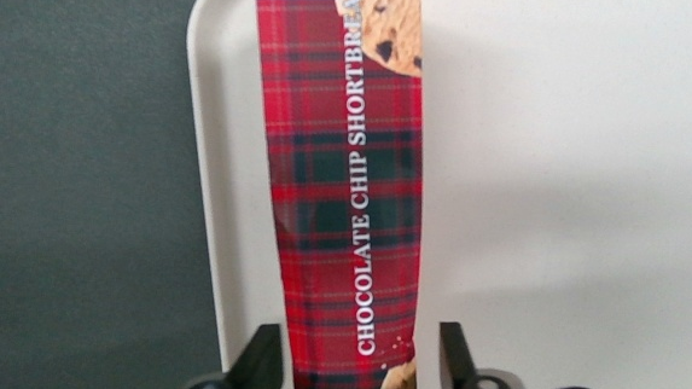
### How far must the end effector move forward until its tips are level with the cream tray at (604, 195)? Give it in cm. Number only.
6.0

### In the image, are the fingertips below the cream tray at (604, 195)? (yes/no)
yes

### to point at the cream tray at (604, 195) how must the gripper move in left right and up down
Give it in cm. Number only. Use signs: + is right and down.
[+11.2, -3.9]

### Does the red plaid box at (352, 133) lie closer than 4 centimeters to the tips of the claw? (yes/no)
no

